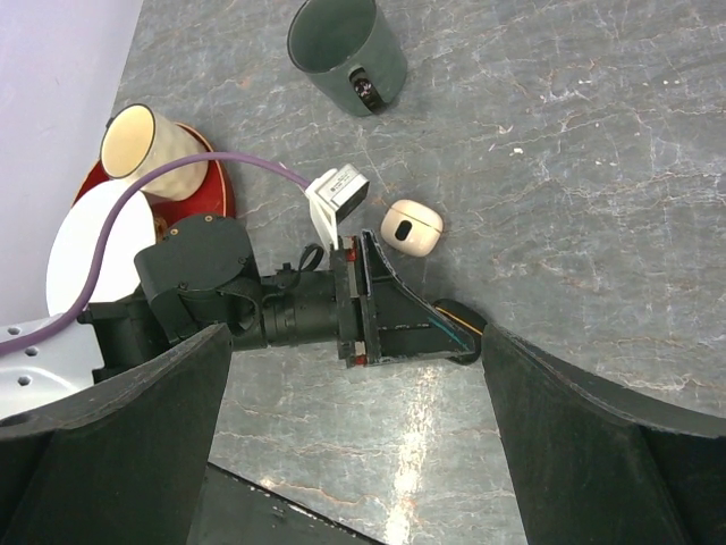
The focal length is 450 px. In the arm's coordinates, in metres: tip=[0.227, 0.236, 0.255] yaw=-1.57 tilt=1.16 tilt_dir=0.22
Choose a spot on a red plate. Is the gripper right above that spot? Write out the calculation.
Red plate: at (212, 198)
Going straight down, the gripper lands at: (491, 362)
Gap right in the picture ≈ -0.308 m
Gap up in the picture ≈ 0.199 m
Picture right, in the arm's axes = (cos(yaw), sin(yaw)) = (cos(-1.57), sin(-1.57)) = (0.001, -1.000)
Picture up, in the arm's axes = (-sin(yaw), cos(yaw)) = (1.000, 0.001)
Move = gap right · picture right + gap up · picture up = -0.308 · (0.001, -1.000) + 0.199 · (1.000, 0.001) = (0.199, 0.308) m
Target = tip + move = (0.227, 0.236) + (0.199, 0.308) = (0.426, 0.544) m
Length of the move = √(0.199² + 0.308²) = 0.367 m
Lined up (within 0.02 m)? 0.367 ≥ 0.02, so no
